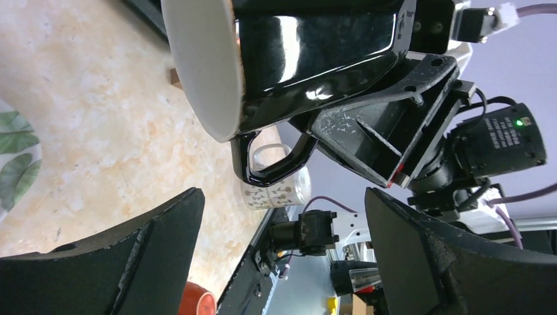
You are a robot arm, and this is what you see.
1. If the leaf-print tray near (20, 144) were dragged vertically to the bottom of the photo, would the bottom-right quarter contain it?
no
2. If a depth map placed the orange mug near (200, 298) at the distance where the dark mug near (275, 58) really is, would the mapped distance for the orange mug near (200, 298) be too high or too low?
too low
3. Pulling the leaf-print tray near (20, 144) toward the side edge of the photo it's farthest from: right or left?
right
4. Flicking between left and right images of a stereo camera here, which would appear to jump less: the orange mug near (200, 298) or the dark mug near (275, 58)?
the orange mug
